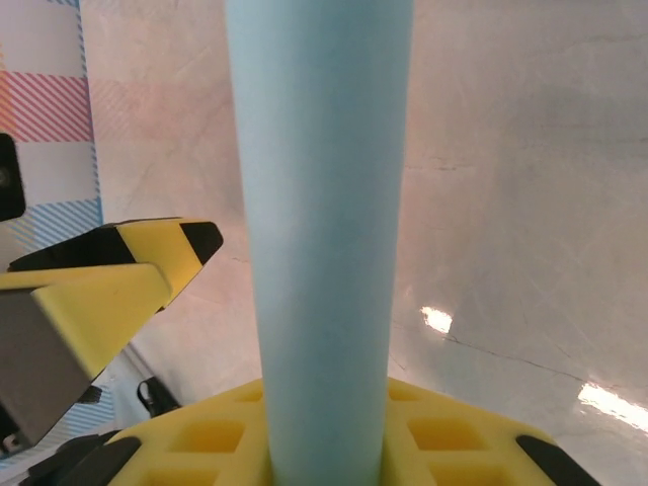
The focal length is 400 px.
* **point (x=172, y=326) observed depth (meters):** 0.451
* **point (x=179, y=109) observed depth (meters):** 0.341
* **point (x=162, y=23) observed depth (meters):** 0.335
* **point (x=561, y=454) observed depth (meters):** 0.057
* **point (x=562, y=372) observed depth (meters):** 0.156
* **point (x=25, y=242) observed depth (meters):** 0.542
